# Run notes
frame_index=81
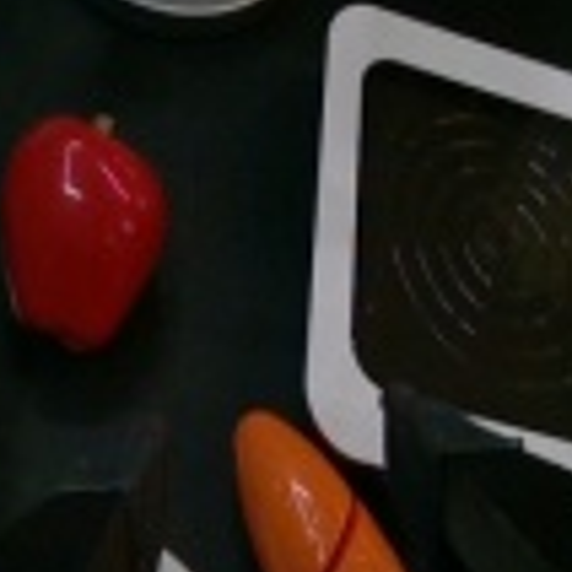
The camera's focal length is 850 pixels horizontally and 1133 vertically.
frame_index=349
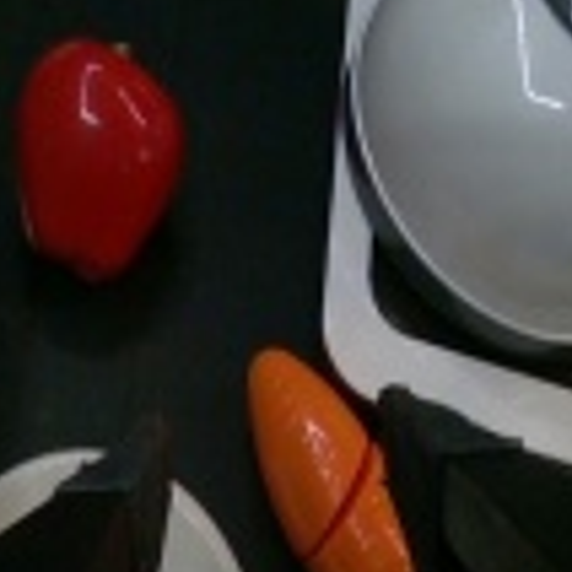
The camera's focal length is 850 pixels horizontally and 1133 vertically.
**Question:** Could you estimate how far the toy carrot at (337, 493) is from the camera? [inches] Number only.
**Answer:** 9.4

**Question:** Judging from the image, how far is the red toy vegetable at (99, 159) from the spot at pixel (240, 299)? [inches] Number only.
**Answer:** 2.4

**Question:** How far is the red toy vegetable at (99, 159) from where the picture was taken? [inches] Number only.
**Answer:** 9.9

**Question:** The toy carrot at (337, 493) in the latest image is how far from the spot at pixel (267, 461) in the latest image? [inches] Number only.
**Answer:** 0.9

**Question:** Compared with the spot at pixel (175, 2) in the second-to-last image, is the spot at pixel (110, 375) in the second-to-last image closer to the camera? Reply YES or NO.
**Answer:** YES

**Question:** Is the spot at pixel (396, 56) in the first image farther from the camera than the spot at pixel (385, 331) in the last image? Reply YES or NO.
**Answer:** YES

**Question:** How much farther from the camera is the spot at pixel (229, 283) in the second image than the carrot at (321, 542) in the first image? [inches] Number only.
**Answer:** 1.8

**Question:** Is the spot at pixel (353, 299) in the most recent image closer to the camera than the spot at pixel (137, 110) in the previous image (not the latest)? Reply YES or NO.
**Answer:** YES

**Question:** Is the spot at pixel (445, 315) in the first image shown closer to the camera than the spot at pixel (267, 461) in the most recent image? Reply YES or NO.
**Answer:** NO

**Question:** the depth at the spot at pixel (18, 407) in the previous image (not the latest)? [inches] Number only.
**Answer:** 10.5

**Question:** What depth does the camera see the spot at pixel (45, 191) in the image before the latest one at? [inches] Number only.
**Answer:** 10.1

